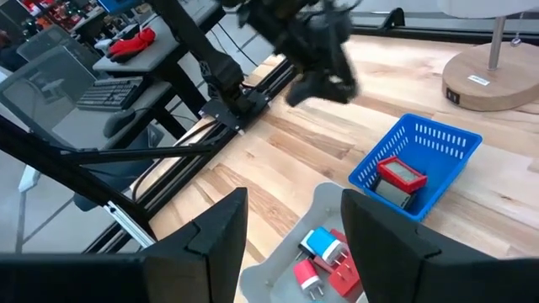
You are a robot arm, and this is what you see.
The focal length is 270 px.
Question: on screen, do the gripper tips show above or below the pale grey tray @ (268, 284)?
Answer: above

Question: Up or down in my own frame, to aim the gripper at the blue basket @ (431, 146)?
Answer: down

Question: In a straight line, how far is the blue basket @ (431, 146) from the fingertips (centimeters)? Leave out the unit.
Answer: 41.6

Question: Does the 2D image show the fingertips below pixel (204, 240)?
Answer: no

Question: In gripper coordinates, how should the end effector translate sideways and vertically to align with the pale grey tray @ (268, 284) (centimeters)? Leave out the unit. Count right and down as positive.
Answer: [-1.3, 27.3]

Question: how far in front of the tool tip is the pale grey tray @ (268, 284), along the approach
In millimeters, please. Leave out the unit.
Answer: 217

